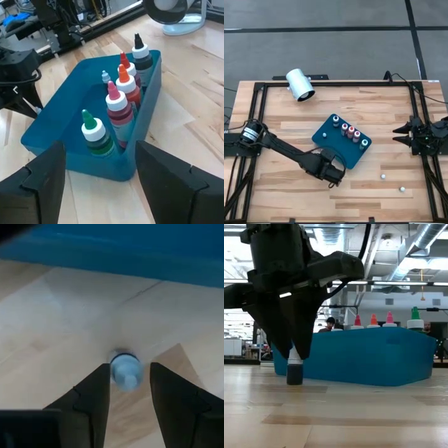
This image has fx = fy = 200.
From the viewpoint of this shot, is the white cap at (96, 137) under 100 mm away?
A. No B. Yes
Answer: A
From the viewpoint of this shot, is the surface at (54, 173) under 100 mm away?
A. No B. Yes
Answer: B
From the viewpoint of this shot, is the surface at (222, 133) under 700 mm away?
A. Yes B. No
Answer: A
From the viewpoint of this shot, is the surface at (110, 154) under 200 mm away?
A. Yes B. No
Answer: B
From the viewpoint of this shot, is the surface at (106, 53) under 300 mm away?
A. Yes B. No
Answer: B
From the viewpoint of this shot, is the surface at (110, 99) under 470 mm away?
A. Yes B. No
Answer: A
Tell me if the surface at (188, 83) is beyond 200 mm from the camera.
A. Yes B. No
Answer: A
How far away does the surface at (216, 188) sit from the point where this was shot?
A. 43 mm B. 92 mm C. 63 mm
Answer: C
